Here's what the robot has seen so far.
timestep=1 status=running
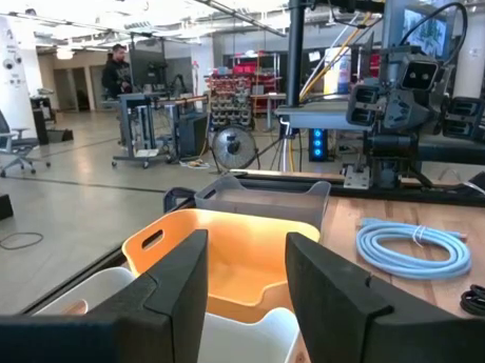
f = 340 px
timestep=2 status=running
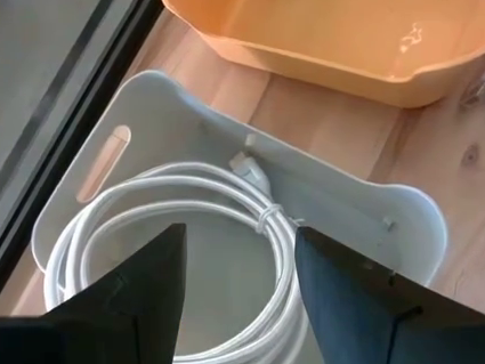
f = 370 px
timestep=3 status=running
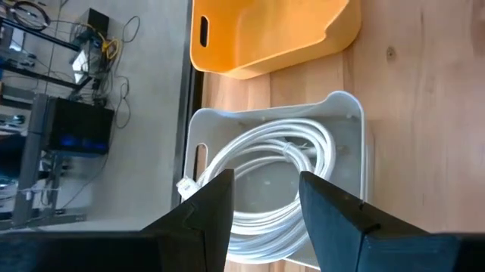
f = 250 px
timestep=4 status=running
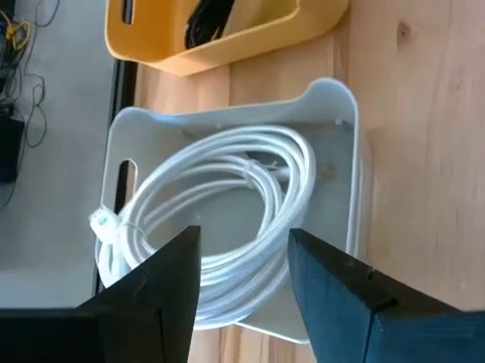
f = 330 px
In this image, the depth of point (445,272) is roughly 0.21 m.
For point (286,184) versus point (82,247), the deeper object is point (82,247).
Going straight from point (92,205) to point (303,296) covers 2.07 m.
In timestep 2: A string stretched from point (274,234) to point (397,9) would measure 0.19 m.
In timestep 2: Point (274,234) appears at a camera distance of 0.22 m.
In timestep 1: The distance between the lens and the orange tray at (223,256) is 0.46 m.
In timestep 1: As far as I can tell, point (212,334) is 0.28 m from the camera.
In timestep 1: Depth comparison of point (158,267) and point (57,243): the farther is point (57,243).
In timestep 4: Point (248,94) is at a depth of 0.30 m.
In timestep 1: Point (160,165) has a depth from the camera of 4.47 m.
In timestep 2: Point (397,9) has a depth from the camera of 0.28 m.
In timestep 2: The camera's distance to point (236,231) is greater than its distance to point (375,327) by 0.20 m.
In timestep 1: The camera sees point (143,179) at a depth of 3.92 m.
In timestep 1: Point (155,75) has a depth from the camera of 5.20 m.
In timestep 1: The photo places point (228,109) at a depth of 4.34 m.
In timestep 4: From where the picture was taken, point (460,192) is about 0.21 m away.
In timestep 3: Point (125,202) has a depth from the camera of 2.32 m.
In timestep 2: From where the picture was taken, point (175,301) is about 0.09 m away.
